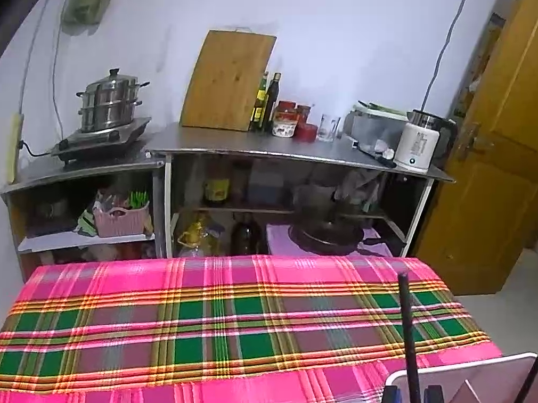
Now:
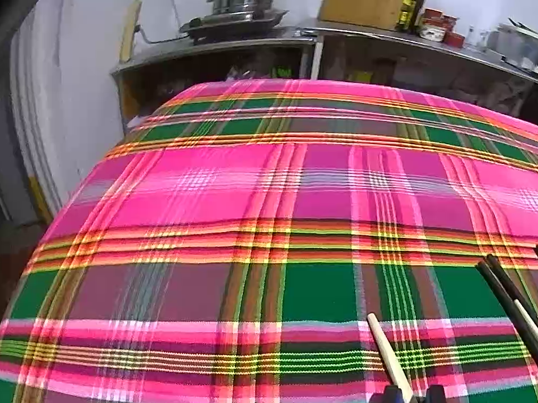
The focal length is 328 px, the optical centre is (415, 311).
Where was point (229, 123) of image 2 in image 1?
[45, 357]
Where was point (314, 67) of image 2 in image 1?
[166, 189]
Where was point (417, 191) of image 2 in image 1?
out of view
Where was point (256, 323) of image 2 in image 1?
out of view
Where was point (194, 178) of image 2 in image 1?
out of view
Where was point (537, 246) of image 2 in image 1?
out of view
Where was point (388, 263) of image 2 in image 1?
out of view
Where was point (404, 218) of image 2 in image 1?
out of view
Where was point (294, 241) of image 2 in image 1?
out of view
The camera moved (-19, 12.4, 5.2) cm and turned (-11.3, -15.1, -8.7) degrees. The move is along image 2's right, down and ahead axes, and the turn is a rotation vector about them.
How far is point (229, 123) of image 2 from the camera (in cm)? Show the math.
Match in image 1: (45, 357)
Lens distortion: too large to triangulate
Estimated depth ≈ 23.6 cm
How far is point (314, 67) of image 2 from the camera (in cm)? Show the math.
Match in image 1: (166, 189)
Lens distortion: too large to triangulate
Estimated depth ≈ 80.6 cm
